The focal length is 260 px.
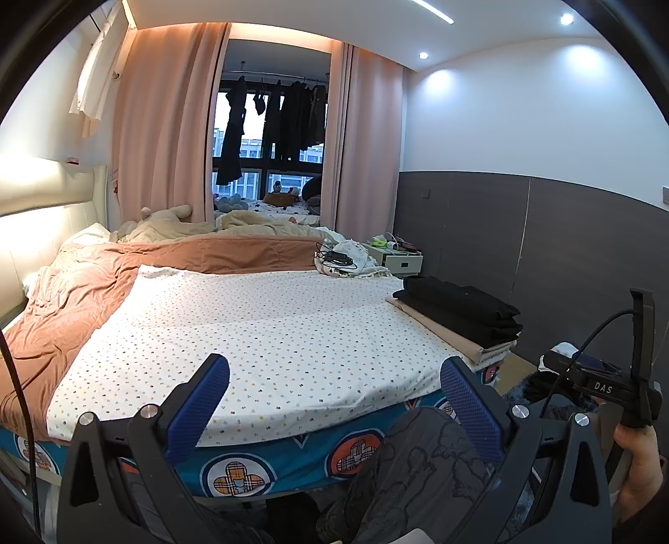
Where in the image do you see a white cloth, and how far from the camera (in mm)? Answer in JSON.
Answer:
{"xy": [354, 251], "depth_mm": 1306}

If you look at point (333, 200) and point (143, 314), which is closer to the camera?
point (143, 314)

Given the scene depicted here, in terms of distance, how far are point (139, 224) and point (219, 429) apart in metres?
1.36

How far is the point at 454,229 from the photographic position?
1720 millimetres

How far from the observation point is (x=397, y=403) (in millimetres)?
462

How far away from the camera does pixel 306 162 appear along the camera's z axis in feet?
8.69

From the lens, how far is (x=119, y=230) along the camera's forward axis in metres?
1.24

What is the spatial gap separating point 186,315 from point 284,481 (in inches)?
20.69

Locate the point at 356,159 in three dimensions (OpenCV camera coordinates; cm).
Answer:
(19.7, -99.7, 188.2)

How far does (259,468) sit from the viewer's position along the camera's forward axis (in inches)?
13.62

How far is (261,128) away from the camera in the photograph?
2.18 meters

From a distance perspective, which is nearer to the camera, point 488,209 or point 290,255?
point 290,255

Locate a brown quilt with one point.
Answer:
[83, 285]

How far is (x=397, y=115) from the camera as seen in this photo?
1.93 m

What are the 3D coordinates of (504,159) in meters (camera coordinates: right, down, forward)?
(1.131, -0.817, 1.261)

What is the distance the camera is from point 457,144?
1.58 m

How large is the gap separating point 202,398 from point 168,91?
214.6 centimetres

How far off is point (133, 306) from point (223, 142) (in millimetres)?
1806

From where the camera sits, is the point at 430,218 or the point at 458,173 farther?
the point at 430,218
